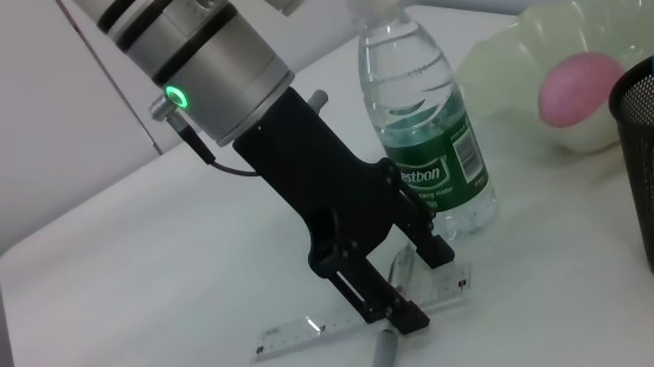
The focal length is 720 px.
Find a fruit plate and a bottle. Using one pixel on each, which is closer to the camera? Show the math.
Fruit plate: pixel (521, 49), depth ≈ 60.4 cm
Bottle: pixel (423, 122), depth ≈ 43.9 cm
Comparison: 43.9 < 60.4
Closer to the camera: bottle
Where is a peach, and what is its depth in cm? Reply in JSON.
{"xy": [581, 84], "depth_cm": 48.4}
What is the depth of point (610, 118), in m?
0.466
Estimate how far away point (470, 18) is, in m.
0.830
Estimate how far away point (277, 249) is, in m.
0.582
